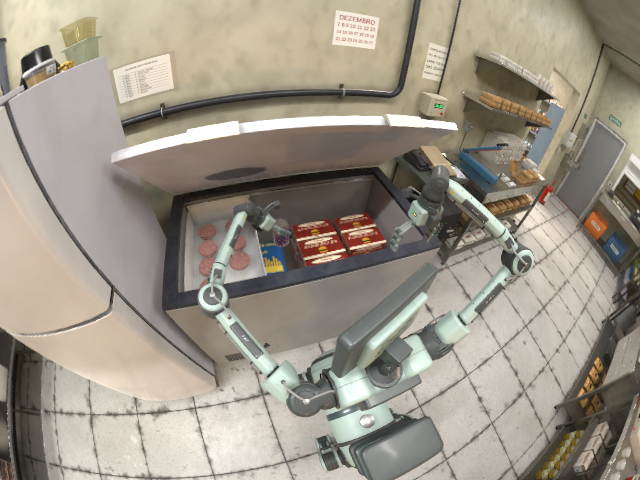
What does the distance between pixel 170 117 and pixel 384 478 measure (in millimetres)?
1696

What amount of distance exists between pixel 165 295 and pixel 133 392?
0.754 meters

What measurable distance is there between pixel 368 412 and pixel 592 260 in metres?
4.840

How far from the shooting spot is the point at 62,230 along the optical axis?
0.341 meters

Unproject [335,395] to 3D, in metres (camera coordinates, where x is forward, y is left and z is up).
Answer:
(0.523, -0.037, -0.373)

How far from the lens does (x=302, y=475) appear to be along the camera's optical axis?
1021mm

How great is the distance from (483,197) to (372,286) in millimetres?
1184

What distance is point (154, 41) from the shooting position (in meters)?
0.708

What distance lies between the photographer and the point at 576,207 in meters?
3.330

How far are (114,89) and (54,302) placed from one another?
1.035 metres

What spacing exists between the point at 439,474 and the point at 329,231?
180.7 centimetres

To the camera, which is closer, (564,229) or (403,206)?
(403,206)

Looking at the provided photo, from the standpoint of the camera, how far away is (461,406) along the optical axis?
132.3cm

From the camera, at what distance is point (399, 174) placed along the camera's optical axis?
76.28 inches

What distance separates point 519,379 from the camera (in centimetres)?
141.1

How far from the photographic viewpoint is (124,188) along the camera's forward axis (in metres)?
0.710

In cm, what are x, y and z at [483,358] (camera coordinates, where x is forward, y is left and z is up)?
(157.2, -132.0, -95.6)

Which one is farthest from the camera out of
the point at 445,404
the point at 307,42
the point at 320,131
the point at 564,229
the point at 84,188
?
the point at 564,229

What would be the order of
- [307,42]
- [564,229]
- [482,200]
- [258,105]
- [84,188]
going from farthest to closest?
[564,229]
[482,200]
[258,105]
[307,42]
[84,188]

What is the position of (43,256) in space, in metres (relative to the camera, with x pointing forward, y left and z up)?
(0.288, 0.567, -0.034)

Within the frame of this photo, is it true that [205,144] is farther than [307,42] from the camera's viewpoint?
No

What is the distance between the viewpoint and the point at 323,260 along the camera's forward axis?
1.333 meters
